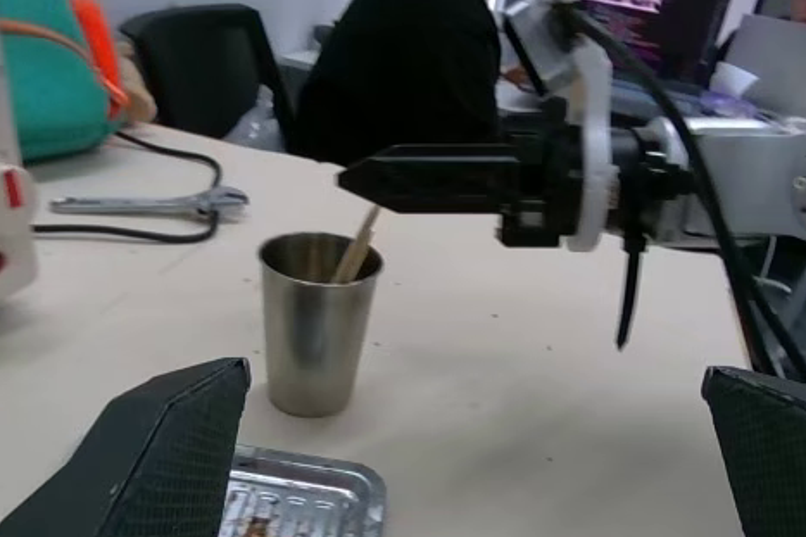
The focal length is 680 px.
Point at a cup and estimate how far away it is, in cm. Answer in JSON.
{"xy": [314, 320], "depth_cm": 32.1}
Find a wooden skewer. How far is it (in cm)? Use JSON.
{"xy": [356, 251], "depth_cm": 33.8}
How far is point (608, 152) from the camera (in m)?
0.289
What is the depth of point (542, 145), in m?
0.296
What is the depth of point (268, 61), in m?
1.060
